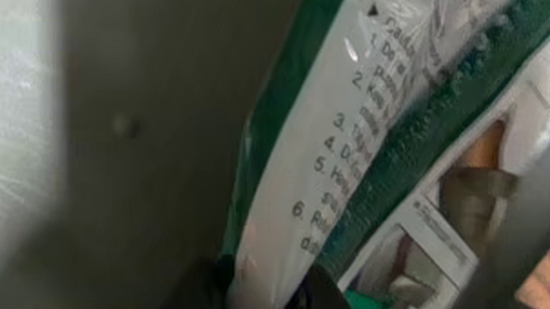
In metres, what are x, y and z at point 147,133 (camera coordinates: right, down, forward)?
(-0.033, -0.006, 0.153)

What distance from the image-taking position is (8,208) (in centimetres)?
14.3

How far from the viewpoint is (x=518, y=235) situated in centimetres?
18.7

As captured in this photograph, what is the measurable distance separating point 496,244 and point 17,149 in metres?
0.140

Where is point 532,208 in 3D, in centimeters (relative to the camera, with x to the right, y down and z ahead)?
(8.0, 1.6, 18.7)

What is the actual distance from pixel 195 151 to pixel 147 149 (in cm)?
1.2

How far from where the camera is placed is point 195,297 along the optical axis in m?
0.082

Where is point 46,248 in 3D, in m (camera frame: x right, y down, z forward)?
(-0.057, 0.023, 0.148)

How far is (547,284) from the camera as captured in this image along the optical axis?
176 millimetres

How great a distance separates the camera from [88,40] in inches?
5.70

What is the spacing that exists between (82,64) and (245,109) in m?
0.044

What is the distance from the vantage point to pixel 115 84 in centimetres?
14.8

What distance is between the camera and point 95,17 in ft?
0.473

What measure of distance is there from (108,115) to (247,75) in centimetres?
3.8

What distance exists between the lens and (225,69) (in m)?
0.156

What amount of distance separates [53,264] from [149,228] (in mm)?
25

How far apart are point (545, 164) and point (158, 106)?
12.0 cm

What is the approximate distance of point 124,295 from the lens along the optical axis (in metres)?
0.156
